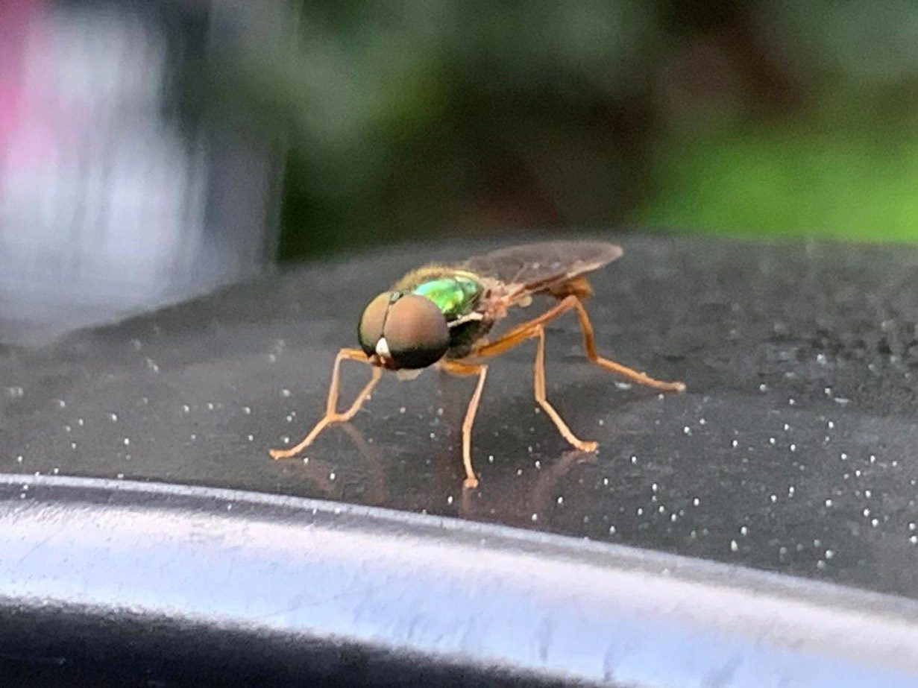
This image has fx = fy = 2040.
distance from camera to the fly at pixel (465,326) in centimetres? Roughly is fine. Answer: 5 cm
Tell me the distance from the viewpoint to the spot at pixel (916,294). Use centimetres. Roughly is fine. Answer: 5 cm
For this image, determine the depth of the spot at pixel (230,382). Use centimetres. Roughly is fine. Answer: 5 cm
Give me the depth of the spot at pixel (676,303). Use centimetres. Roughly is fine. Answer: 6 cm
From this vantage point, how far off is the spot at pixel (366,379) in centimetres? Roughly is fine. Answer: 5 cm
